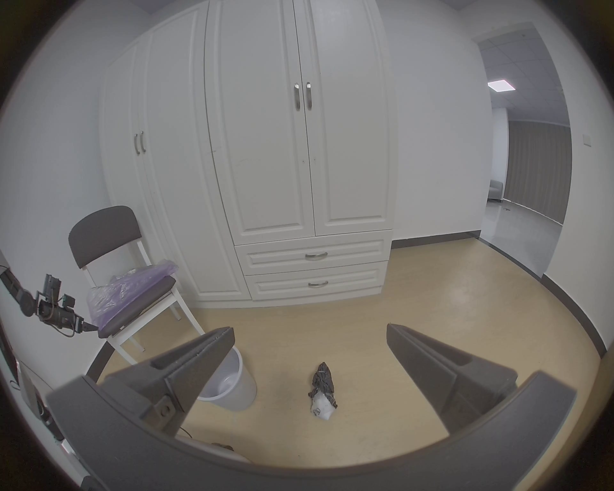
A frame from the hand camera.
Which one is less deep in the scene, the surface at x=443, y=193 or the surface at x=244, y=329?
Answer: In the comparison between the surface at x=443, y=193 and the surface at x=244, y=329, the closer to the camera is the surface at x=244, y=329.
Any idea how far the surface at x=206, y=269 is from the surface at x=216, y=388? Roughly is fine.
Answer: As the crow flies, the surface at x=206, y=269 to the surface at x=216, y=388 is 60 cm.
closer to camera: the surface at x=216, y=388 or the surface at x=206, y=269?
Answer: Checking the surface at x=216, y=388 against the surface at x=206, y=269, the one with less depth is the surface at x=216, y=388.
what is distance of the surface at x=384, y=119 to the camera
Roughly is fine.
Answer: From where the picture was taken, the surface at x=384, y=119 is about 55 cm away.
